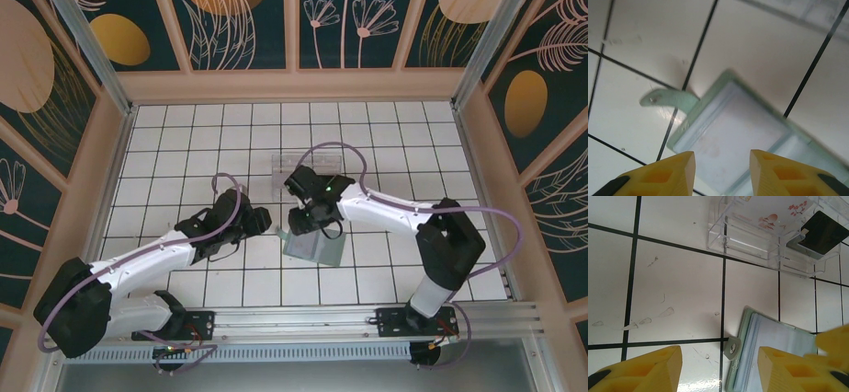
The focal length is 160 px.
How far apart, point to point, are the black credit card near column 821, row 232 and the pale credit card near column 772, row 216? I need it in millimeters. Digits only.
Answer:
79
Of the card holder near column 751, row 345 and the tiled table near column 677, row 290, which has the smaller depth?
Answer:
tiled table
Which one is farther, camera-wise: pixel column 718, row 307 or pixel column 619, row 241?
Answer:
pixel column 718, row 307
